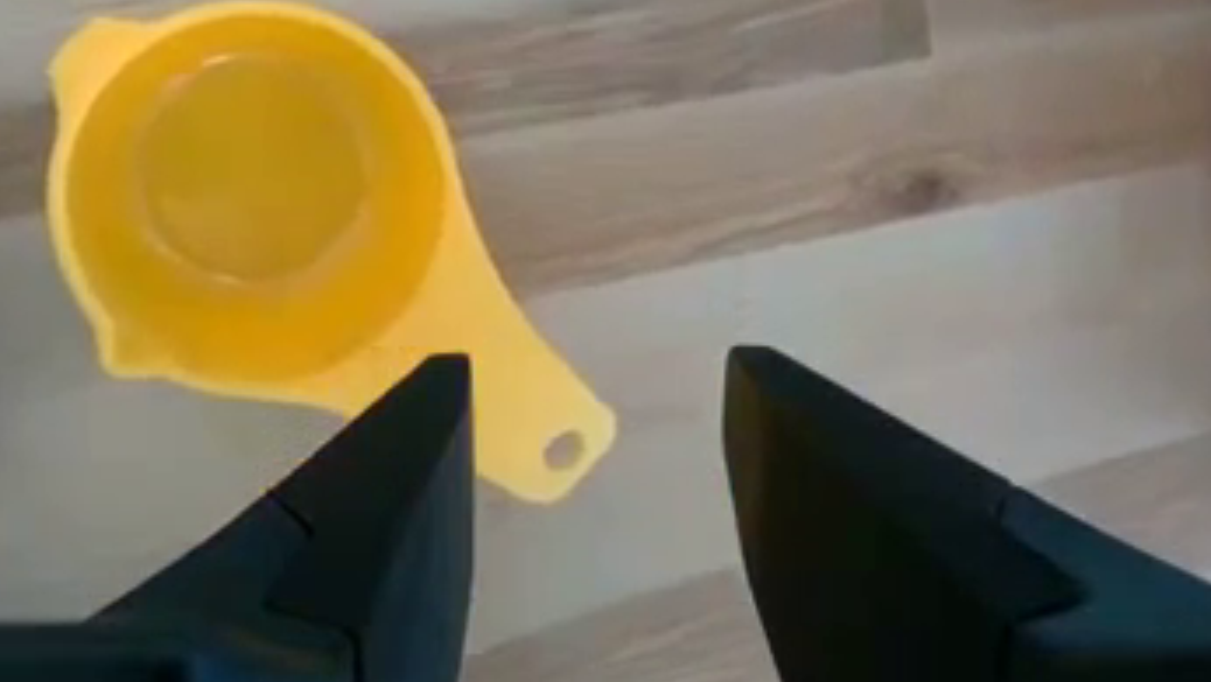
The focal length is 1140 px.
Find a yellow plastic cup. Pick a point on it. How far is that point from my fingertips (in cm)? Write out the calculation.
Where the fingertips would meet: at (598, 400), depth ≈ 11.0 cm
Yellow plastic cup: at (285, 236), depth ≈ 27.2 cm
Ahead = object depth - fingertip depth = 27.2 - 11.0 = 16.2 cm
Right of the fingertips ≈ -6.0 cm
Down from the fingertips ≈ -1.1 cm
Straight-line distance = √(ahead² + right² + down²) = √(16.2² + (-6.0)² + (-1.1)²) = 17.3 cm
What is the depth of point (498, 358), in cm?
24.6
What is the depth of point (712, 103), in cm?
29.6
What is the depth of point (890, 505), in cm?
7.2
